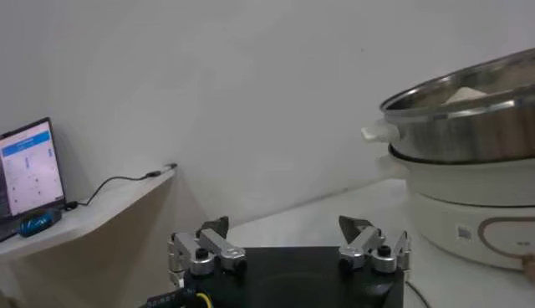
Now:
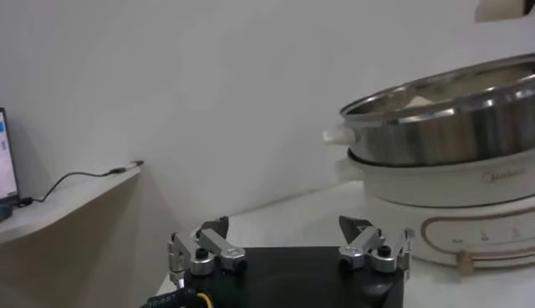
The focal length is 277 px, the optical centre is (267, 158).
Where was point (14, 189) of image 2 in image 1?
[61, 194]
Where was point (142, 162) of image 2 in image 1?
[176, 165]
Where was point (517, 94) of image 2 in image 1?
out of view
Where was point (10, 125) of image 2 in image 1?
[55, 132]
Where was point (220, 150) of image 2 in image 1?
[251, 151]
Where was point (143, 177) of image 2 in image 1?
[177, 180]
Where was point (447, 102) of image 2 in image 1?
[506, 93]
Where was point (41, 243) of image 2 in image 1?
[85, 245]
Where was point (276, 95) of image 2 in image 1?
[306, 93]
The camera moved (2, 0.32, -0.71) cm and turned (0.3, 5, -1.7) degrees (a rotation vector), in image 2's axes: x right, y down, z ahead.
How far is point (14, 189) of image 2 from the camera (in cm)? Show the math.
Match in image 1: (61, 194)
Lens distortion: small
With the camera's turn undone = (61, 194) rotated by (-0.3, -5, 1.7) degrees = (19, 191)
Parallax in x = 19 - 14 = 5 px, too small to triangulate
Depth: about 69.4 cm
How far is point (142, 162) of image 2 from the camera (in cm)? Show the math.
Match in image 1: (176, 165)
Lens distortion: small
With the camera's turn undone = (176, 165) rotated by (-0.3, -5, 1.7) degrees = (148, 164)
Parallax in x = 148 - 142 = 6 px, too small to triangulate
Depth: about 75.3 cm
